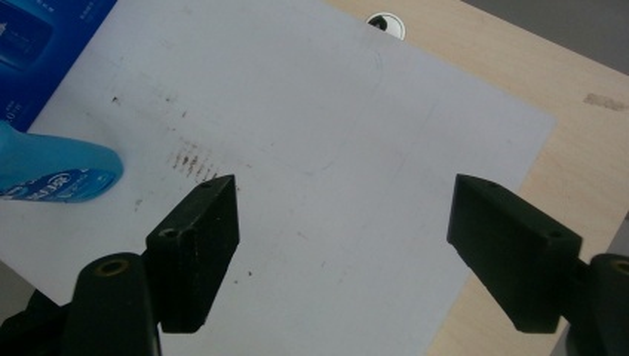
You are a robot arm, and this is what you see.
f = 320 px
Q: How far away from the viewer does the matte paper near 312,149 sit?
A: I'd estimate 390 mm.
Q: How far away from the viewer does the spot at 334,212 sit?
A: I'd estimate 378 mm.
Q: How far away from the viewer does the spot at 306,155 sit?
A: I'd estimate 390 mm.
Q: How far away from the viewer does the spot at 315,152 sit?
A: I'd estimate 389 mm.
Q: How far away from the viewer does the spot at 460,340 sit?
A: I'd estimate 360 mm.
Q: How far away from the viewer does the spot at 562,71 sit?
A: I'd estimate 384 mm.
